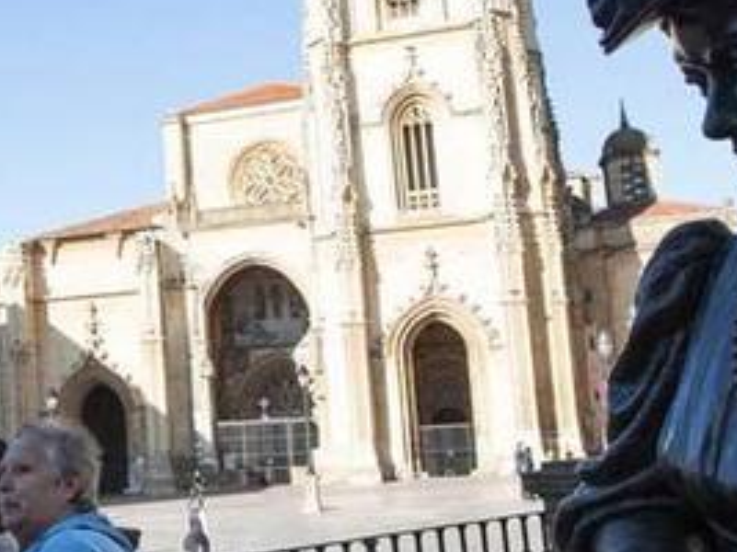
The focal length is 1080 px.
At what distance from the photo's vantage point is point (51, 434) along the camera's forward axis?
2.57 metres

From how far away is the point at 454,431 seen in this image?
40.5 metres

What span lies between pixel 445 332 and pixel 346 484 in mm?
7694

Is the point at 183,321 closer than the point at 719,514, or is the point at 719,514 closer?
the point at 719,514

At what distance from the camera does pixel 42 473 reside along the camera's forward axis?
2469mm

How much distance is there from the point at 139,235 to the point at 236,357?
20.7 ft

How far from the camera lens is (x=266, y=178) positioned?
156 feet

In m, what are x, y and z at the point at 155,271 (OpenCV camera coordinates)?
(-8.44, -0.16, 42.25)

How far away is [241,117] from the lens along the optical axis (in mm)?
47138

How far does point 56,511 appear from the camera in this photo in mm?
2469

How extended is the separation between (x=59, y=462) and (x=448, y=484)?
34034mm

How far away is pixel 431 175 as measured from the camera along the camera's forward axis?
1632 inches

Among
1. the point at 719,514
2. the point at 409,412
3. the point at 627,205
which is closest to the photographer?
the point at 719,514

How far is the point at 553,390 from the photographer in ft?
130

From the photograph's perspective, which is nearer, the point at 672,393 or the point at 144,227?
the point at 672,393

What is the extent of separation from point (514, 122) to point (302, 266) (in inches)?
363

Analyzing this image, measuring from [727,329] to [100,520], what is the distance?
1429 mm

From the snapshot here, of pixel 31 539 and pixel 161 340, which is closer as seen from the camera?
pixel 31 539

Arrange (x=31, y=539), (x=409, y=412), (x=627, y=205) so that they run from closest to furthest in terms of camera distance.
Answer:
(x=31, y=539)
(x=409, y=412)
(x=627, y=205)

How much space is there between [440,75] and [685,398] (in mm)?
39929

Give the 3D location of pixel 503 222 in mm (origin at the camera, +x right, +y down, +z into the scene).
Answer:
(4174, -1820, 38995)

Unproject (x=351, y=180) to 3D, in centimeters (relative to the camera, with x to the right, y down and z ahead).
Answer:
(-83, -341, 3996)

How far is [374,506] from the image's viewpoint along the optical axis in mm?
28607
